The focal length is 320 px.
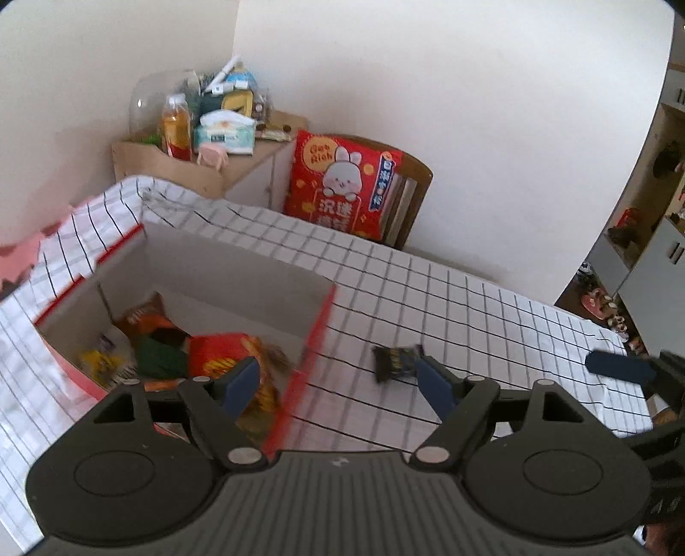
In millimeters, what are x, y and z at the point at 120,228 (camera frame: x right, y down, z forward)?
(-383, -99, 458)

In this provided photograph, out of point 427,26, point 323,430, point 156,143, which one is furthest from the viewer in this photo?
point 427,26

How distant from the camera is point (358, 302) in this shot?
0.487m

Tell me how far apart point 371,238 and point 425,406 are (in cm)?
83.5

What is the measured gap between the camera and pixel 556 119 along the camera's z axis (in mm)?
818

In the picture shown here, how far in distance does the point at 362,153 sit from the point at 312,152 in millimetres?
163

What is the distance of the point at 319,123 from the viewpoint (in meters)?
1.056

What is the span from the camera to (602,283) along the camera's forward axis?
2146mm

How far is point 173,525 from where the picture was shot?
35 millimetres

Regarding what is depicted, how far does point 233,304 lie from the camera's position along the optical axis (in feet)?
1.346

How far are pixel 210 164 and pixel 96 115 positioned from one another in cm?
32.5

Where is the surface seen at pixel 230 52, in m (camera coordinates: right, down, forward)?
(-0.397, -0.847, 0.892)

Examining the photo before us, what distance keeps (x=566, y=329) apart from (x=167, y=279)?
2.392 feet

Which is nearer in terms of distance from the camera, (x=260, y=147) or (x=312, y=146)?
(x=260, y=147)

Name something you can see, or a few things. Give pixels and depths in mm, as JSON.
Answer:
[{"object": "red chips bag", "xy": [223, 355], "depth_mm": 267}, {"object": "small dark snack packet", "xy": [396, 364], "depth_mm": 380}, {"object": "red cardboard box", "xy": [315, 342], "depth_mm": 302}, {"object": "red rabbit cushion", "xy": [343, 184], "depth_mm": 1011}, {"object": "brown packet", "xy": [139, 317], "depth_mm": 320}, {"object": "wooden side cabinet", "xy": [240, 171], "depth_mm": 697}]

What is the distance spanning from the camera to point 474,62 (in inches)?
31.22

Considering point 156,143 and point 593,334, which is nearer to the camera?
point 593,334

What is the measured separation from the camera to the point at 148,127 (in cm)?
58.6
